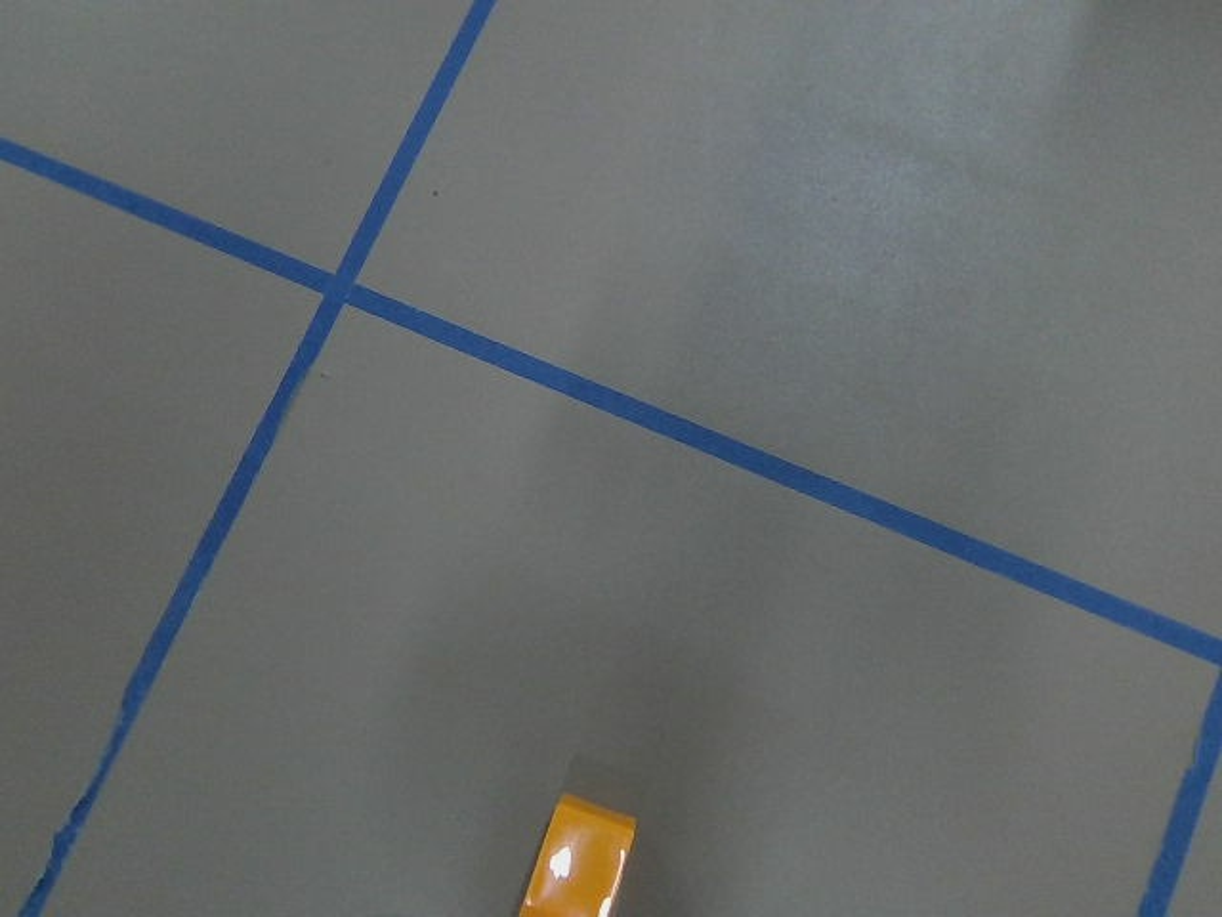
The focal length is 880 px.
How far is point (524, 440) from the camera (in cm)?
37.8
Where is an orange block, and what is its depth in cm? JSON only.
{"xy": [579, 870], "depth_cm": 32.4}
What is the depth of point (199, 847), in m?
0.359
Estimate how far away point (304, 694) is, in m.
0.366
